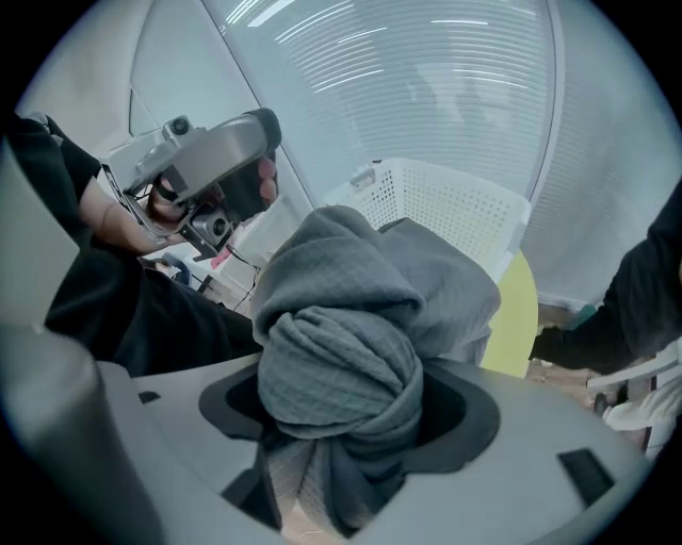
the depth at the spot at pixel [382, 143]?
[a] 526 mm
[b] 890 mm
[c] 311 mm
[a] 526 mm
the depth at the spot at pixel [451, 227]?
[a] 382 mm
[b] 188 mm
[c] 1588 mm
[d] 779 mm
[a] 382 mm
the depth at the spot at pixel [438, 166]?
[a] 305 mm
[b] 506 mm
[a] 305 mm
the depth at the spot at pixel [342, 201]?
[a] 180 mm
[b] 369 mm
[b] 369 mm
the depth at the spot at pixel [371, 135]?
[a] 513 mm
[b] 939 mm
[a] 513 mm
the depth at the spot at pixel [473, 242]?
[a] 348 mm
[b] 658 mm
[a] 348 mm
